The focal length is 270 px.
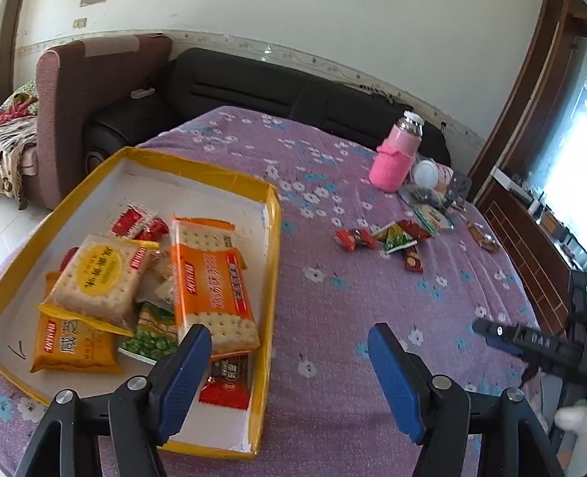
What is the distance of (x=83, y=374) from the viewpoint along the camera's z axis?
14.0cm

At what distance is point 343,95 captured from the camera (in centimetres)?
143.7

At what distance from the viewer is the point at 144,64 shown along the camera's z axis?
3.946 ft

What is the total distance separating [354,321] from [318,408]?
0.363 feet

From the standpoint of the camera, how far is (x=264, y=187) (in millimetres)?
360

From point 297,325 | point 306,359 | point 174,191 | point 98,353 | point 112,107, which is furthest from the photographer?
point 112,107

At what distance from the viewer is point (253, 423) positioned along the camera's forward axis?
0.14 m

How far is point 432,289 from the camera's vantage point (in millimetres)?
371

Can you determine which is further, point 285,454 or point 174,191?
point 174,191

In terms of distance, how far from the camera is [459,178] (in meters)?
0.55

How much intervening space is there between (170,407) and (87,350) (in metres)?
0.14

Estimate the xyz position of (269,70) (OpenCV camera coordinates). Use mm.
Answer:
(-135, -980, 1385)

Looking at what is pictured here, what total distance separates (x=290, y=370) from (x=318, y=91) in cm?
155.5

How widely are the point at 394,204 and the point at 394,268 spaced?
203 millimetres

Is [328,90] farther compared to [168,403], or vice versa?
[328,90]

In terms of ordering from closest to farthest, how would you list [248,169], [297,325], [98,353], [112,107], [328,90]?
[98,353], [297,325], [248,169], [112,107], [328,90]

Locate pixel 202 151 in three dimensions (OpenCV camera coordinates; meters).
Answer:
(-0.154, -0.149, 0.433)

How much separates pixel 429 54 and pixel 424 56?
42 mm

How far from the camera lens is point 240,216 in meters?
0.35

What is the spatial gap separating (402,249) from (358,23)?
162.9 cm

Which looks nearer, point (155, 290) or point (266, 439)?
point (266, 439)

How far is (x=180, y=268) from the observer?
0.631ft

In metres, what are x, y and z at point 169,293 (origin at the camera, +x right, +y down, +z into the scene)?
(-0.101, 0.044, 0.206)
